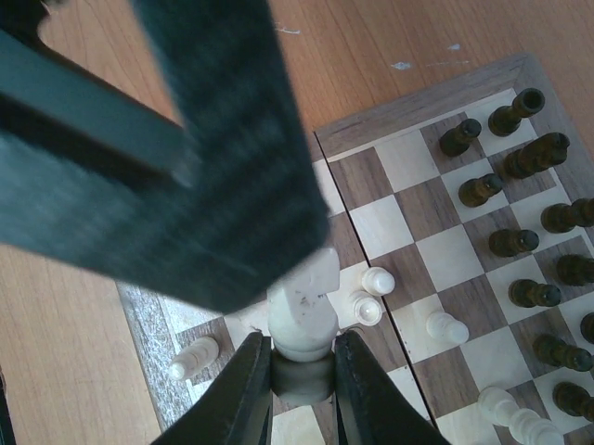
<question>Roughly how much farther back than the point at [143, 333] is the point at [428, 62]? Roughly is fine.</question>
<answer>0.04 m.</answer>
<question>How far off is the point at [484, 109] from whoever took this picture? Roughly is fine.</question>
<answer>0.22 m.</answer>
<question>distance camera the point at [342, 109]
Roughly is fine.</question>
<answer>0.25 m.</answer>
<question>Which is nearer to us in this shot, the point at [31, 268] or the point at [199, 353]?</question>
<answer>The point at [199, 353].</answer>
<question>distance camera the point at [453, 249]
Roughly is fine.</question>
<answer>0.21 m.</answer>
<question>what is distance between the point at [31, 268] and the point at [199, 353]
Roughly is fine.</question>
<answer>0.15 m.</answer>
